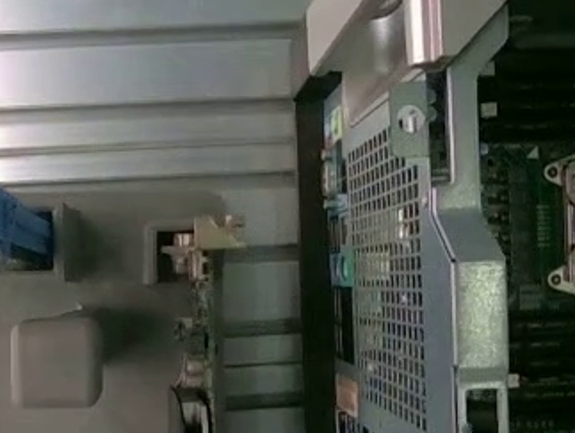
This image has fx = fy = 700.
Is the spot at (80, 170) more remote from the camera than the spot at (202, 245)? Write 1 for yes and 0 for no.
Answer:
1
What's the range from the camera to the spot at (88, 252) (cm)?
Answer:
36.3
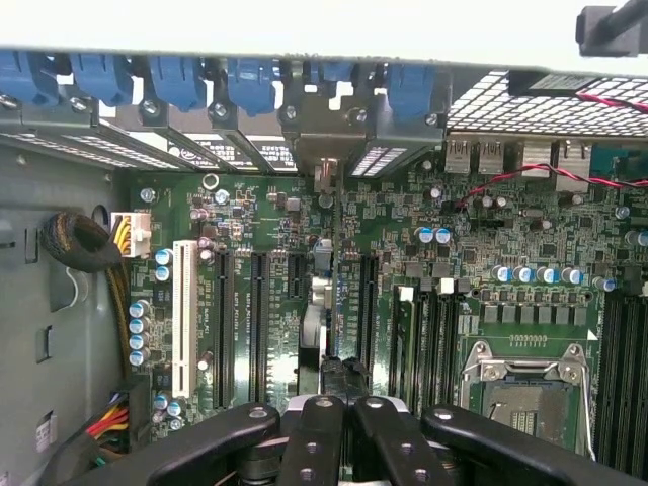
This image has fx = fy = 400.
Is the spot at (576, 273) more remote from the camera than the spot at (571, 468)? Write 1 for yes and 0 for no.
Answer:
1
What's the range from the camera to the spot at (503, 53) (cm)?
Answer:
7.4
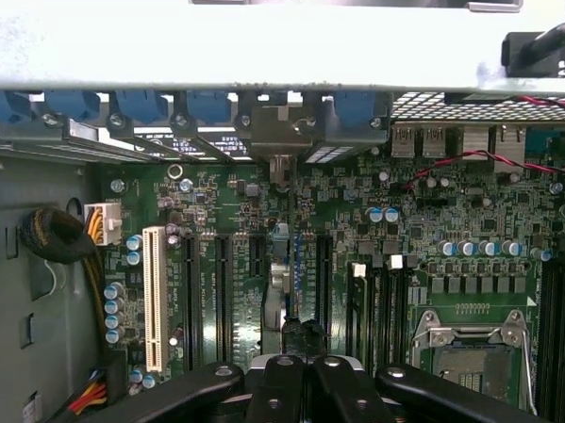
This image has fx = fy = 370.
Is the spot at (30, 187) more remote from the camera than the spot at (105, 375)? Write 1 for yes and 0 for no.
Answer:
0
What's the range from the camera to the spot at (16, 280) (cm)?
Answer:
16.4
